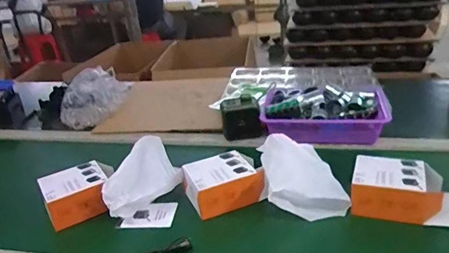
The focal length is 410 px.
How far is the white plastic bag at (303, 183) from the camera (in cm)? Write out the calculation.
Edge pixels: (271, 134), (343, 216)
True span ≈ 20.0 cm
Span in the image = √((343 - 271)² + (216 - 134)²) = 109 px
Depth = focal length · true span / span in the image = 410 · 20.0 / 109 = 75.2 cm
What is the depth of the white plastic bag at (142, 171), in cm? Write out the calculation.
Edge pixels: (110, 216), (180, 168)
True span ≈ 16.0 cm
Span in the image = √((180 - 110)² + (216 - 168)²) = 85 px
Depth = focal length · true span / span in the image = 410 · 16.0 / 85 = 77.2 cm
